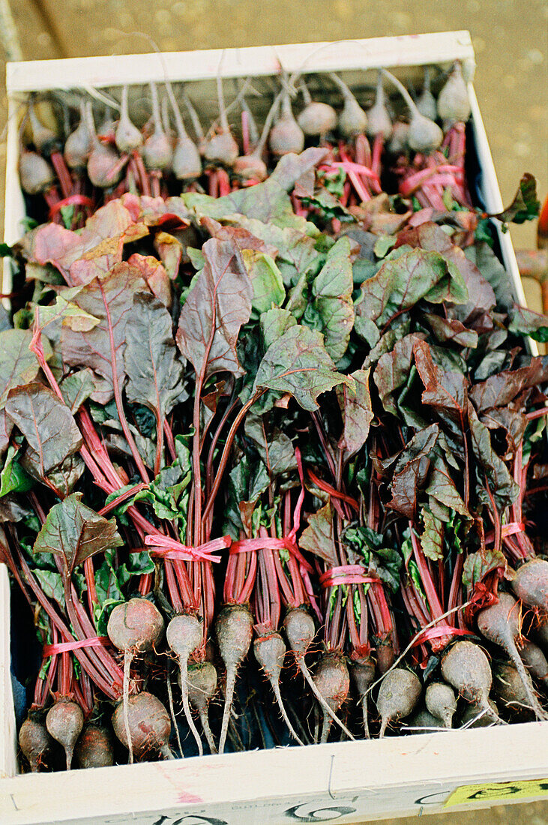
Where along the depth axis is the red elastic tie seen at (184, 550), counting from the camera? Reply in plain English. From the look of it, the red elastic tie seen at (184, 550) is 75.6 centimetres from the camera.
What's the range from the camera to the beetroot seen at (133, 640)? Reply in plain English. The range from the camera to the beetroot seen at (133, 640) is 72.7 centimetres.
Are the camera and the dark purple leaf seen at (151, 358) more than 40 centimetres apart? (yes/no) Yes.
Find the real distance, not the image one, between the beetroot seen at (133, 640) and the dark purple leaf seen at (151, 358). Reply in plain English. The segment joining the beetroot seen at (133, 640) and the dark purple leaf seen at (151, 358) has a length of 24.0 centimetres.
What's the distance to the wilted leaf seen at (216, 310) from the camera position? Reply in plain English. Along the camera's viewing axis, the wilted leaf seen at (216, 310) is 78.3 centimetres out.
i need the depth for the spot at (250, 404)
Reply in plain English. In camera coordinates, the spot at (250, 404) has a depth of 78.1 centimetres.
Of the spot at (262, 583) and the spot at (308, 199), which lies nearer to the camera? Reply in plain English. Looking at the spot at (262, 583) and the spot at (308, 199), the camera sits closer to the spot at (262, 583).
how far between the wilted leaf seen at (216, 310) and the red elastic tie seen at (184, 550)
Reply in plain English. The straight-line distance between the wilted leaf seen at (216, 310) and the red elastic tie seen at (184, 550) is 20.6 centimetres.
